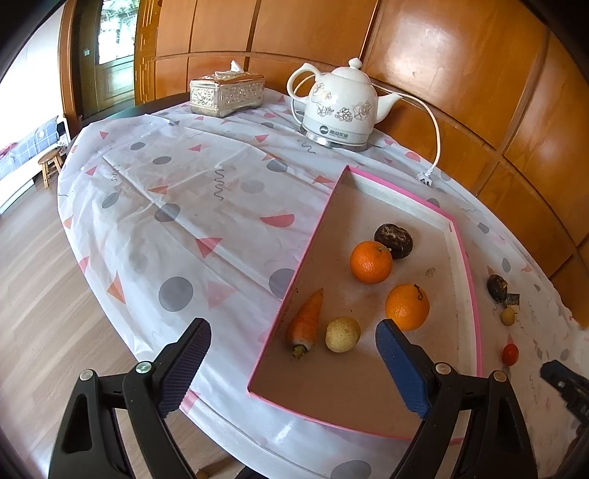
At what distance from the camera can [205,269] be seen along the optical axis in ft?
0.614

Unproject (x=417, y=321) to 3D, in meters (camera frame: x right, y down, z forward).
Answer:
(0.103, 0.054, 0.162)

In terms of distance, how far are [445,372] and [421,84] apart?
570mm

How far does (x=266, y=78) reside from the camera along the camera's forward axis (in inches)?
21.77

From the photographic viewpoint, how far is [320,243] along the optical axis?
8.98 inches

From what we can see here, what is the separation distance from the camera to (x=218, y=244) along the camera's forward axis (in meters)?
0.206

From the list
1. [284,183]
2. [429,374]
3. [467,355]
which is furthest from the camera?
[284,183]

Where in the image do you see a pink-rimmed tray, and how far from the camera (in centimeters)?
(451, 270), 24.7 centimeters

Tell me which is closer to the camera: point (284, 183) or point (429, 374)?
point (429, 374)

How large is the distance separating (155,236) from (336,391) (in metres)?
0.214

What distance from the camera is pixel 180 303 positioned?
16.4cm

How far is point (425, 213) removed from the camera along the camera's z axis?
29.8 centimetres

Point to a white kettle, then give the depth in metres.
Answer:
[339, 107], 0.351 metres

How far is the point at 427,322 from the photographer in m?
0.191

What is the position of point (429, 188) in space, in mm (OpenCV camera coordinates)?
(242, -120, 335)

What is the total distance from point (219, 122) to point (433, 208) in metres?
0.449

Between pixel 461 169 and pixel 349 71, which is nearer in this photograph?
pixel 349 71

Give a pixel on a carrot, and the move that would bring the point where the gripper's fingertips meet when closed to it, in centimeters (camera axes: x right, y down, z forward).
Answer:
(306, 321), offset (1.0, 1.0, 2.3)

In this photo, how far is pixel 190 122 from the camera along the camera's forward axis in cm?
40.3

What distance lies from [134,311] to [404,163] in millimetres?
557

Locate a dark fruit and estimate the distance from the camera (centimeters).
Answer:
(394, 236), 22.6 centimeters

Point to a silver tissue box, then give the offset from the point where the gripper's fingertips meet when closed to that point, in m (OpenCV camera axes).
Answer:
(226, 92), offset (-0.152, -0.414, 0.278)

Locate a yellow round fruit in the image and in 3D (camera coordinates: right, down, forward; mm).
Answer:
(342,334), at (35, 53, 147)
